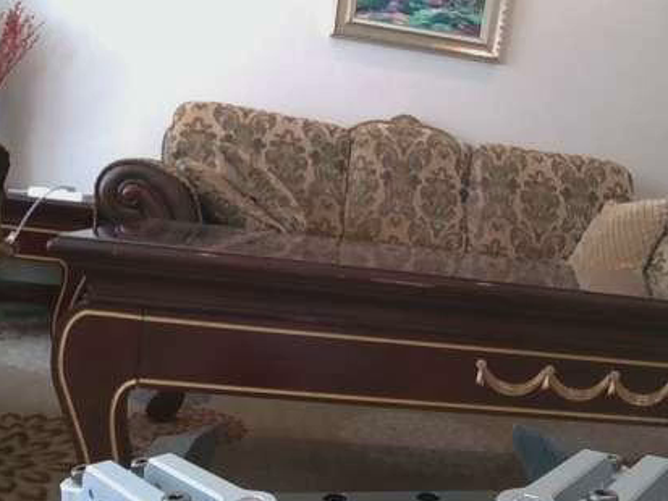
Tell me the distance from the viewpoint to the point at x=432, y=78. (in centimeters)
306.2 centimeters
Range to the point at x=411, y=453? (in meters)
1.594 meters
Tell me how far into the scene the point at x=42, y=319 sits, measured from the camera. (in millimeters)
2512 millimeters
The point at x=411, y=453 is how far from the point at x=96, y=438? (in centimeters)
90.8 centimeters
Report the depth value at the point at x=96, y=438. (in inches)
35.8 inches
